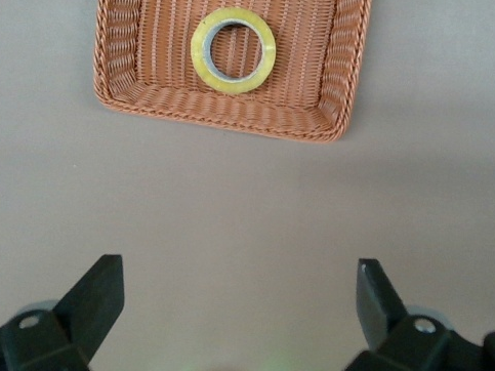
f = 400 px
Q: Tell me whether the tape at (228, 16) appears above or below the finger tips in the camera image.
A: In the camera image, the tape at (228, 16) is above the finger tips.
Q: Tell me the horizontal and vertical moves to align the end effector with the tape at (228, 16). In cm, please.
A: That's 4 centimetres left and 18 centimetres up.
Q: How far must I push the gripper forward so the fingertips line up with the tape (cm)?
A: That'd be 37 centimetres.
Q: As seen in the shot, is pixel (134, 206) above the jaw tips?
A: Yes.
